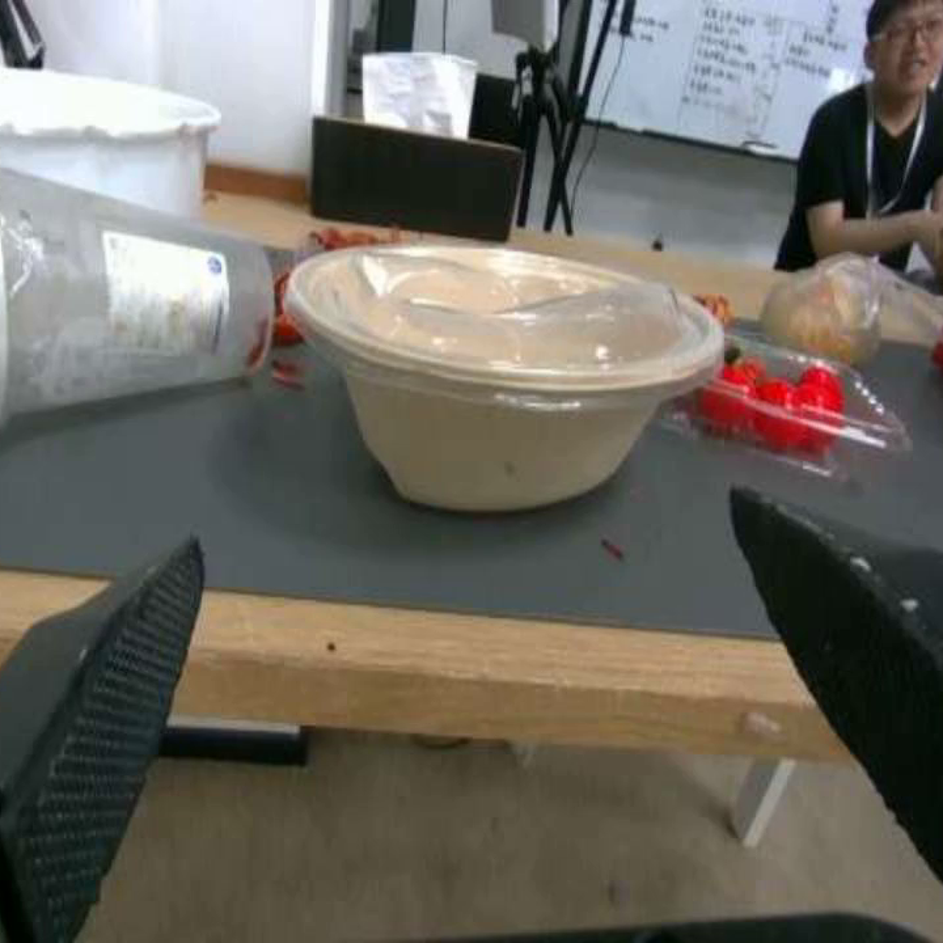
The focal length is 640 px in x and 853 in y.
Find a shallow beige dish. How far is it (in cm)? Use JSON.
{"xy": [516, 414], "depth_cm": 23.9}
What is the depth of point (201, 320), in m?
0.308
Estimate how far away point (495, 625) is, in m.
0.238
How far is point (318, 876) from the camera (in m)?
1.013
